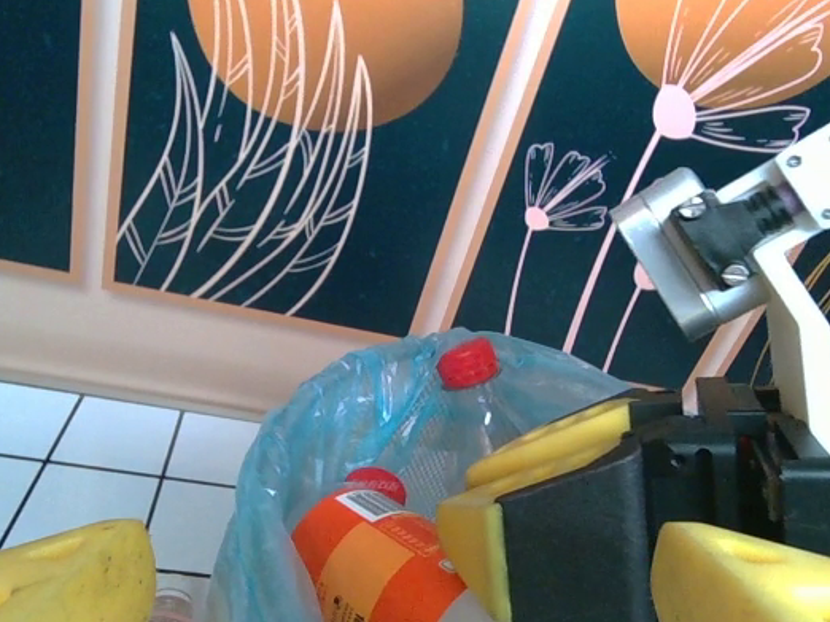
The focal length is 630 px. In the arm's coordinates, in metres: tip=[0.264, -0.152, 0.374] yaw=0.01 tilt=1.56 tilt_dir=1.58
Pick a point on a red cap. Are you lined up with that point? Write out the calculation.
Red cap: pixel (469, 363)
Where the gripper would land, going straight down: below the image
Error right in the image ≈ 0.058 m
Error up in the image ≈ 0.203 m
Image right, in the arm's axes = (cos(yaw), sin(yaw)) = (cos(0.01), sin(0.01)) = (1.000, 0.010)
Image up, in the arm's axes = (-sin(yaw), cos(yaw)) = (-0.010, 1.000)
Move = error right × image right + error up × image up = 0.058 × (1.000, 0.010) + 0.203 × (-0.010, 1.000) = (0.056, 0.204) m
Target = tip + move = (0.264, -0.152) + (0.056, 0.204) = (0.320, 0.052) m
Distance to move = √(0.056² + 0.204²) = 0.212 m
Lined up (within 0.02 m)? 0.212 ≥ 0.02, so no
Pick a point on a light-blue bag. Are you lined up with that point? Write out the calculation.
Light-blue bag: pixel (371, 408)
Where the gripper would land, going straight down: below the image
Error right in the image ≈ 0.016 m
Error up in the image ≈ 0.189 m
Image right, in the arm's axes = (cos(yaw), sin(yaw)) = (cos(0.01), sin(0.01)) = (1.000, 0.010)
Image up, in the arm's axes = (-sin(yaw), cos(yaw)) = (-0.010, 1.000)
Move = error right × image right + error up × image up = 0.016 × (1.000, 0.010) + 0.189 × (-0.010, 1.000) = (0.014, 0.189) m
Target = tip + move = (0.264, -0.152) + (0.014, 0.189) = (0.278, 0.037) m
Distance to move = √(0.014² + 0.189²) = 0.190 m
Lined up (within 0.02 m)? 0.190 ≥ 0.02, so no
